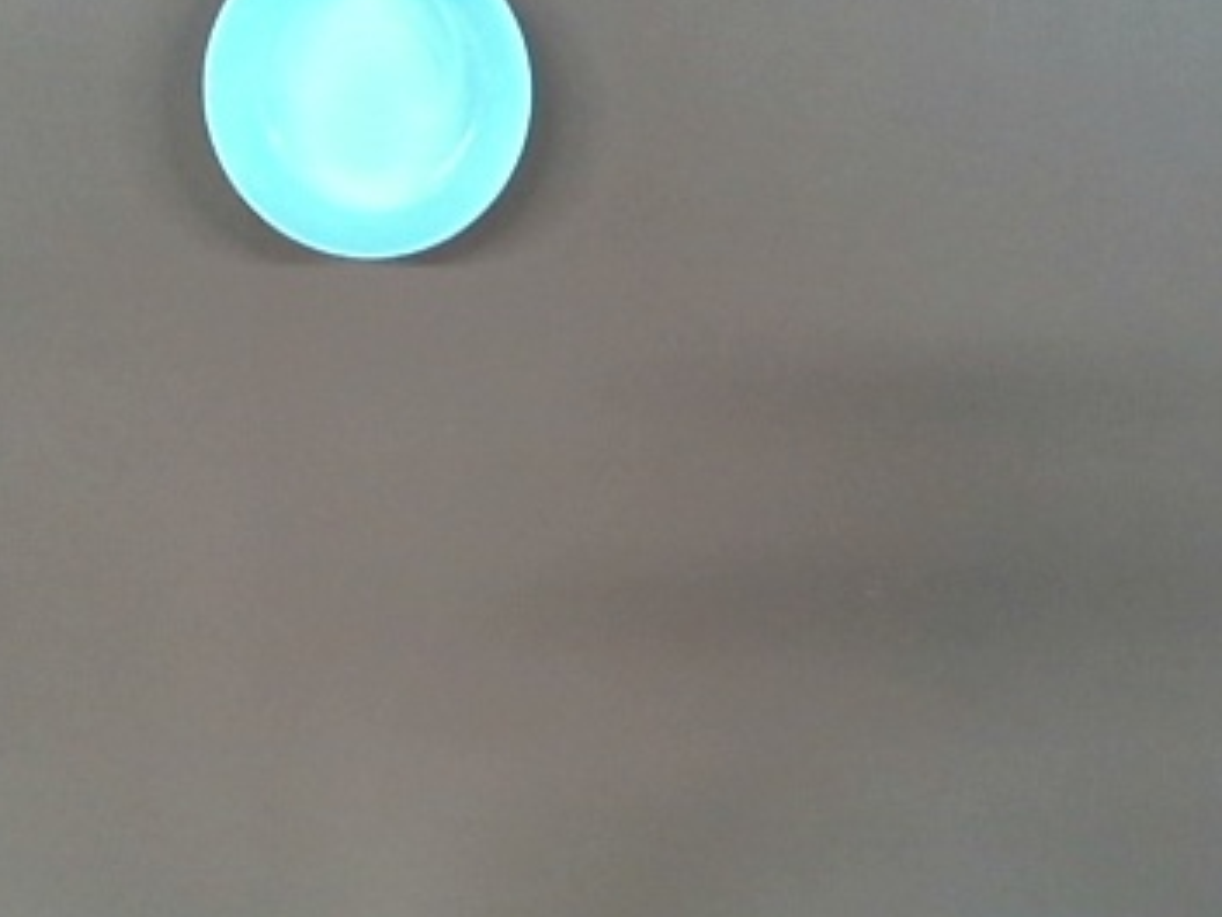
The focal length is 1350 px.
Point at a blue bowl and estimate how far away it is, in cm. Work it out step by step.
Pixel: (369, 92)
Endpoints: (203, 90), (536, 90)
Size in the image = 536 - 203 = 333 px
True size ~ 12.3 cm
Depth = focal length * true size / size in the image = 1350 * 12.3 / 333 = 49.9 cm
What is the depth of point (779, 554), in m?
0.604
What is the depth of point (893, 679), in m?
0.627
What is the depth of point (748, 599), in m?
0.610
